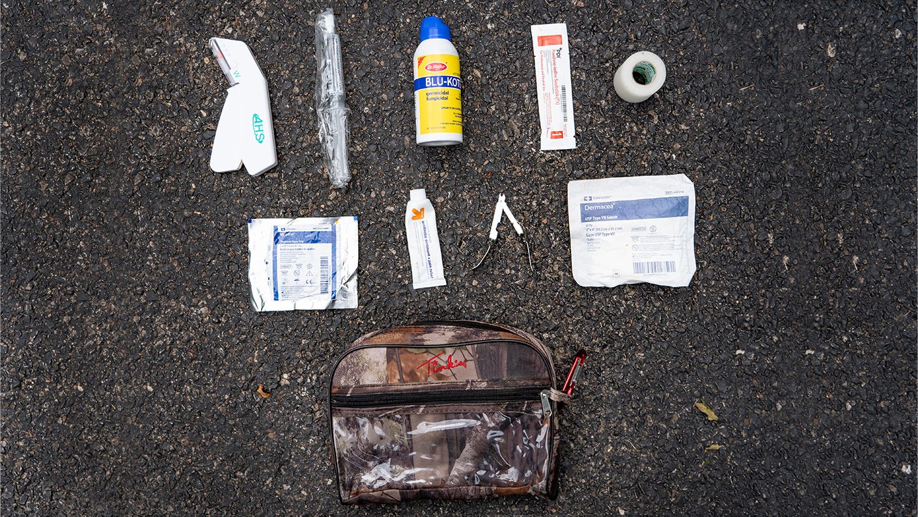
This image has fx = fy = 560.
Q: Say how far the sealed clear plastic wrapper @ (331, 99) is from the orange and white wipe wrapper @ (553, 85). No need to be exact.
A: Approximately 25 cm
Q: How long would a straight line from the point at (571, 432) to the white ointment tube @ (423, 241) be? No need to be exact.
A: Approximately 27 cm
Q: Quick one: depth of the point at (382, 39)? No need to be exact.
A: Approximately 63 cm
